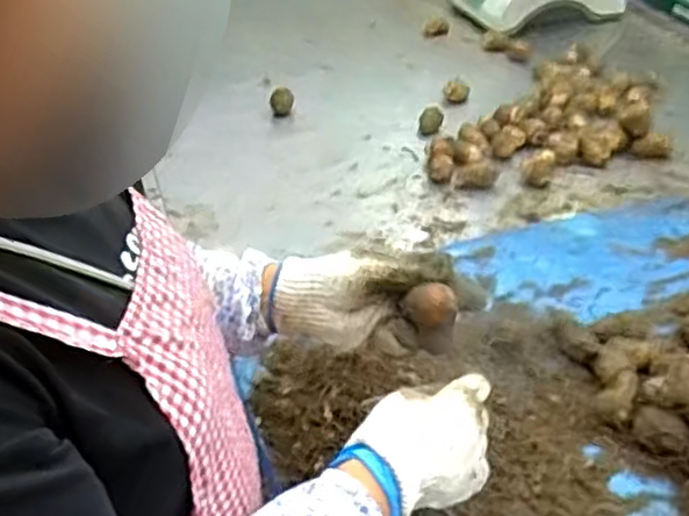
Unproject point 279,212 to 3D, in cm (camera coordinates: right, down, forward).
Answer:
(-9.0, -6.3, 109.2)

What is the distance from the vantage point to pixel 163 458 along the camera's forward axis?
43.3 cm

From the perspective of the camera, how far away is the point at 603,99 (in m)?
1.29

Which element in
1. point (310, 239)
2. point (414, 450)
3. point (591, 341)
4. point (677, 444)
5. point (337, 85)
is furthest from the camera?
point (337, 85)

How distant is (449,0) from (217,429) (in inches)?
53.66

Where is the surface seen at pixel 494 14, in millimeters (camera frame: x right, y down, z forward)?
(291, -473, 1567)

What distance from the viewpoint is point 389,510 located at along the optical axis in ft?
1.73

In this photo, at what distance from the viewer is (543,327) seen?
85.1 centimetres

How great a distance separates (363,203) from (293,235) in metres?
0.12

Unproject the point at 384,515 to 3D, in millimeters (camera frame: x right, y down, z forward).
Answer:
(26, 171, 524)

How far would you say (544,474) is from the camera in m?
0.72

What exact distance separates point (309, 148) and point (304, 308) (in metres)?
0.64

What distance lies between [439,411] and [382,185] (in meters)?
0.63

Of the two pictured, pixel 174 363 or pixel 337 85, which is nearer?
pixel 174 363

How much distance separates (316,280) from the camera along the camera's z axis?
655 millimetres

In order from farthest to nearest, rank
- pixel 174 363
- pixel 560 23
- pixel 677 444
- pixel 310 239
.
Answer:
pixel 560 23
pixel 310 239
pixel 677 444
pixel 174 363

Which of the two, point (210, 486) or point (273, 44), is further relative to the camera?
point (273, 44)

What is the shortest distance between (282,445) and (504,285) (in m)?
0.36

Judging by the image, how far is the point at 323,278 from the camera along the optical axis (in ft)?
2.14

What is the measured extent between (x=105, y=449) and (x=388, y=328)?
0.30 m

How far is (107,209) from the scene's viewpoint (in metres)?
0.51

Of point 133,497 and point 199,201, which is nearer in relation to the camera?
point 133,497

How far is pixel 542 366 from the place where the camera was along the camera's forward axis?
0.83 meters
